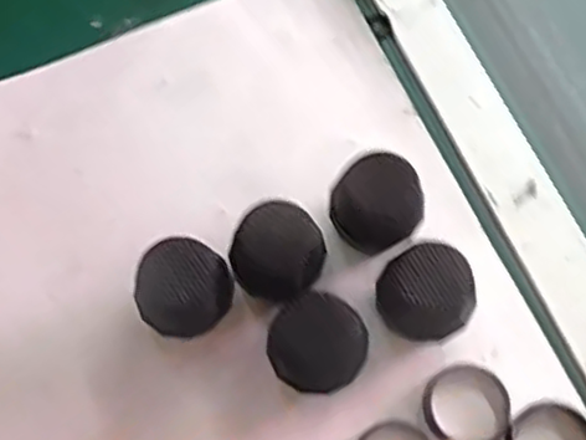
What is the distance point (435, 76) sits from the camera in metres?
0.480

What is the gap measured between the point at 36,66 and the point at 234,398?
0.237 m

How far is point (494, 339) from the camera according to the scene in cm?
42.8

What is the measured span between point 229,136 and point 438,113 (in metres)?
0.122

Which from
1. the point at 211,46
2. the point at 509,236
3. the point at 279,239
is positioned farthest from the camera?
the point at 211,46

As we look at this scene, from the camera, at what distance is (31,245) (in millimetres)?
458

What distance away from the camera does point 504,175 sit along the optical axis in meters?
0.461

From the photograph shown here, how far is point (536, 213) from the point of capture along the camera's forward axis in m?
0.454

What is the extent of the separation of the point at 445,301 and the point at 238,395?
4.77 inches

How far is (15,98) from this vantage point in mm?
492

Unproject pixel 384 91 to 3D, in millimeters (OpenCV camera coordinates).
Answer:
(53, -75, 477)

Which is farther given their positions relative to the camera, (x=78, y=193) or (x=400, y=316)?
(x=78, y=193)

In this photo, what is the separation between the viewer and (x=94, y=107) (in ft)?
1.593

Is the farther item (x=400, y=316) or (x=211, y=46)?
(x=211, y=46)

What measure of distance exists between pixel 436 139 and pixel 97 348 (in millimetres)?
223

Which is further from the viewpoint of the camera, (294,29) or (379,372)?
(294,29)

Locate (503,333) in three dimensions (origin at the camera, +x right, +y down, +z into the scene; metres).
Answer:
(0.111, 0.060, 0.430)

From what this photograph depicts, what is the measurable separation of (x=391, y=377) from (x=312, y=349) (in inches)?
2.26

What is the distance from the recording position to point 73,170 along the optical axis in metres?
0.475

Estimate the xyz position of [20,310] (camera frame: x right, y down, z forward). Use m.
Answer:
(-0.149, 0.049, 0.445)

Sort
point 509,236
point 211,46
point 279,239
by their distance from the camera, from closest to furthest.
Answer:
point 279,239 < point 509,236 < point 211,46

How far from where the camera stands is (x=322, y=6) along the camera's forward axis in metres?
0.501

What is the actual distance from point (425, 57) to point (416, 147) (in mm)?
58
